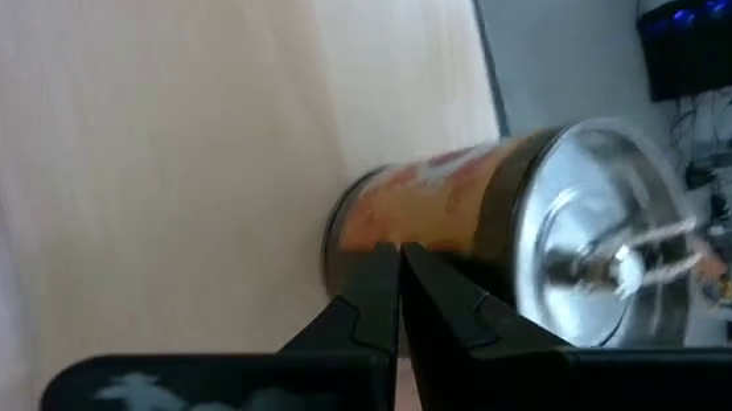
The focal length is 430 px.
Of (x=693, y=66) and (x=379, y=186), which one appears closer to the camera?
(x=379, y=186)

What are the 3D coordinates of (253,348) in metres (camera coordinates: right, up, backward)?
(-0.038, -0.048, -0.147)

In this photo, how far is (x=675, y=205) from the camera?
0.127m

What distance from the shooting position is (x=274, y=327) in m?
0.151

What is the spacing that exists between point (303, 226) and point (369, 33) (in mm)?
85

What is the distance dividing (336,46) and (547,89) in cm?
193.6

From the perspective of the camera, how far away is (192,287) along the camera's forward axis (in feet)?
0.453

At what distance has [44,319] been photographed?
11.8cm

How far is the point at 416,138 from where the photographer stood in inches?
7.33

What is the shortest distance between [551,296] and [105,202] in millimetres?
128

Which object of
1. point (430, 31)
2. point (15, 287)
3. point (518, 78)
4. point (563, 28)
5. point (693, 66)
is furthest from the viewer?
point (693, 66)

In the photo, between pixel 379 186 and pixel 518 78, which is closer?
pixel 379 186

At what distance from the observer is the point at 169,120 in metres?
0.136

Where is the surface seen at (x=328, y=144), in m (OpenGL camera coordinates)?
(-0.014, 0.023, -0.165)

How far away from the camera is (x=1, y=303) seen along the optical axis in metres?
0.114

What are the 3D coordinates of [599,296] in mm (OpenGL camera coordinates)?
(64, -25, -117)

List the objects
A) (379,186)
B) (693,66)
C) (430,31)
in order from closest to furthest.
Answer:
(379,186) → (430,31) → (693,66)

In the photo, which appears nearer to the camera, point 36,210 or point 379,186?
point 36,210

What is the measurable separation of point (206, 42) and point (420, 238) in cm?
9.7

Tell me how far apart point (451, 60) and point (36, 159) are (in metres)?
0.163

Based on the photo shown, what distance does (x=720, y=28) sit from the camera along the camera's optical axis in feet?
6.650

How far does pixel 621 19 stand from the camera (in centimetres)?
220.1

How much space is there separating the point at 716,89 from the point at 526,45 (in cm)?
115.5
